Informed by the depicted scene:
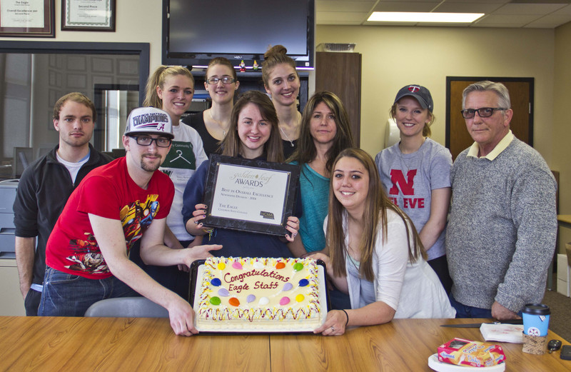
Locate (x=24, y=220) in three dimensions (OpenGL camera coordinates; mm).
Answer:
(-1383, -182, -2598)

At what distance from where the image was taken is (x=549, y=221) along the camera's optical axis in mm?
2098

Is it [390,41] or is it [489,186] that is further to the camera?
[390,41]

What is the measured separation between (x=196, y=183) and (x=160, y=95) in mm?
824

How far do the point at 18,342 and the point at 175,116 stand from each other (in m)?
1.50

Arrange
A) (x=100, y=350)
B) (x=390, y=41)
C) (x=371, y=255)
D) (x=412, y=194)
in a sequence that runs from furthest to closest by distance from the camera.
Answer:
1. (x=390, y=41)
2. (x=412, y=194)
3. (x=371, y=255)
4. (x=100, y=350)

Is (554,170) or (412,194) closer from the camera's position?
(412,194)

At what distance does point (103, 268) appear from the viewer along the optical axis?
2088 millimetres

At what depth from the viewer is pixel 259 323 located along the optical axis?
1.79 metres

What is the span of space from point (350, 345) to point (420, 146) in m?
1.32

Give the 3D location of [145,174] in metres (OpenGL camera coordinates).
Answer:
(-0.58, 0.05, -2.05)

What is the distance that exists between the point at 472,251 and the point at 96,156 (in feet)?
6.80

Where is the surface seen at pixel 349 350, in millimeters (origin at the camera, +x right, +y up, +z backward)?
(217, -558, -1666)

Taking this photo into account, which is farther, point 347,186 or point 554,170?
point 554,170

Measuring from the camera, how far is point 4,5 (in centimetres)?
430

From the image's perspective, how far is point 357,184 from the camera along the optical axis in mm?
2094

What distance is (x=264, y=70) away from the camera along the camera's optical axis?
286 centimetres

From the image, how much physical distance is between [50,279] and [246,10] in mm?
3132

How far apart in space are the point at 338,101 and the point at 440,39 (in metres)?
5.02

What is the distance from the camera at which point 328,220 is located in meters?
2.21

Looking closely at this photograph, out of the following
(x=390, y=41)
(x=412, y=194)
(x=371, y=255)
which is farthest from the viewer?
(x=390, y=41)

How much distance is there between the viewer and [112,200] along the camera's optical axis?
1911 millimetres

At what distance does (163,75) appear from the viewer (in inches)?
113
